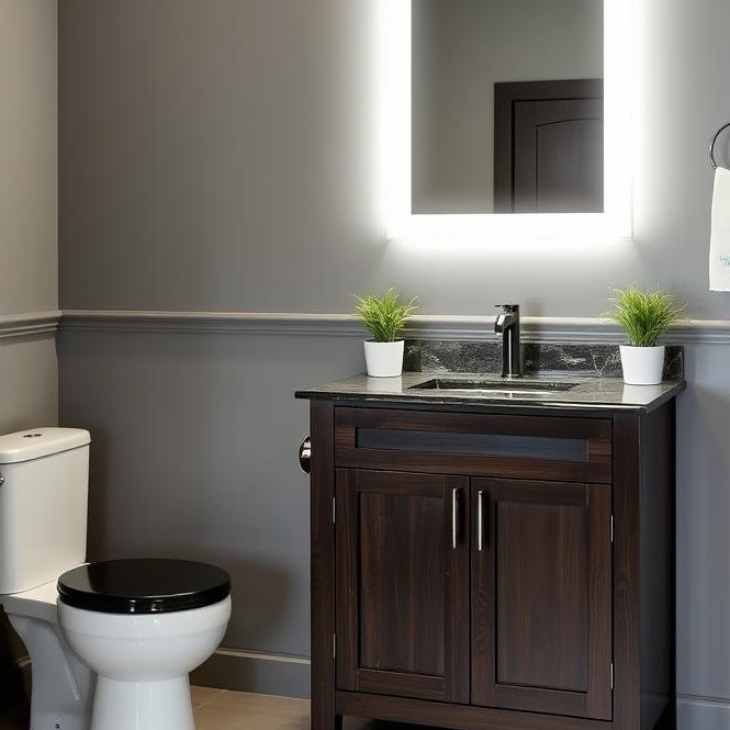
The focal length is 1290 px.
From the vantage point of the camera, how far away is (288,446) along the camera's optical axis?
11.4 ft

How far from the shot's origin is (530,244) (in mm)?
3212

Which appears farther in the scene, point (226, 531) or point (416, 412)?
point (226, 531)

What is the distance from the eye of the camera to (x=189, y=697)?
3.01 m

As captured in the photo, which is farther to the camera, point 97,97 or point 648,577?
point 97,97

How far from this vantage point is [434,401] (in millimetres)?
2815

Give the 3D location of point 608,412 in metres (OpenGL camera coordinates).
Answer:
(0.51, -0.10, -2.68)

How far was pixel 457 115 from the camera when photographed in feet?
10.6

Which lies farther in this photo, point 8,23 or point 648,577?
point 8,23

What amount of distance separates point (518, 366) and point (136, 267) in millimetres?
1130

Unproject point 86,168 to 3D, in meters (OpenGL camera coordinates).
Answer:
(-0.78, 0.55, -3.60)

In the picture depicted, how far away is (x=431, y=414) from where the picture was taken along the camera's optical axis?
111 inches

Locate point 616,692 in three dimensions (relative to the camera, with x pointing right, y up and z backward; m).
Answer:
(0.53, -0.68, -2.74)

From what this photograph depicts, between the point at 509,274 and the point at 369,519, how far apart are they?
75cm

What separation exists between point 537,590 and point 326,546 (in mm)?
487

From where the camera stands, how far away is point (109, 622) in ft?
9.27

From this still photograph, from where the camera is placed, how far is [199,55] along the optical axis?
11.4ft

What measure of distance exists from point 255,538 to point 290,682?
1.28 ft

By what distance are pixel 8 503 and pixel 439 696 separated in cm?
112

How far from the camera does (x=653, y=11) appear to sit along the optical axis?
10.0ft

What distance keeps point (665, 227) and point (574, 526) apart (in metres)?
0.81
